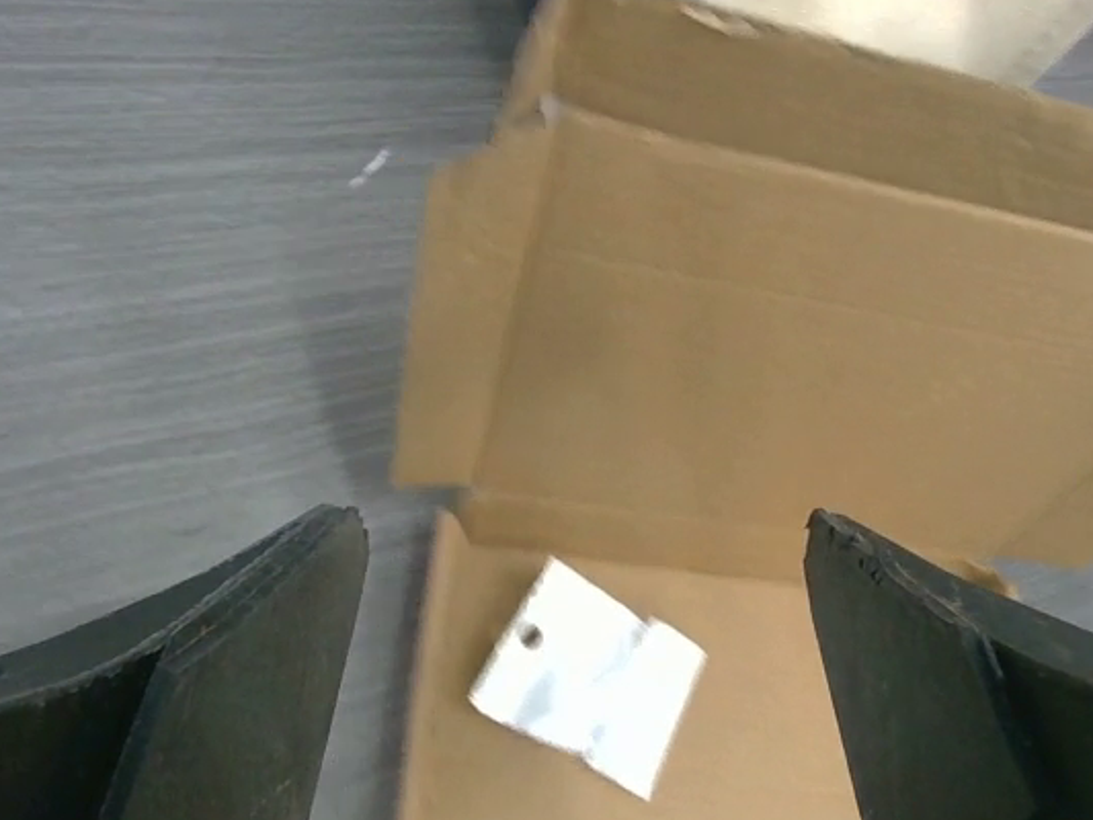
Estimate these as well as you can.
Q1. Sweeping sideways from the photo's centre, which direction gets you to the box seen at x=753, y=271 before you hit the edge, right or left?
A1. Right.

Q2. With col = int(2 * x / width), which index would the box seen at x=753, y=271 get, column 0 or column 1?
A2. Column 1.

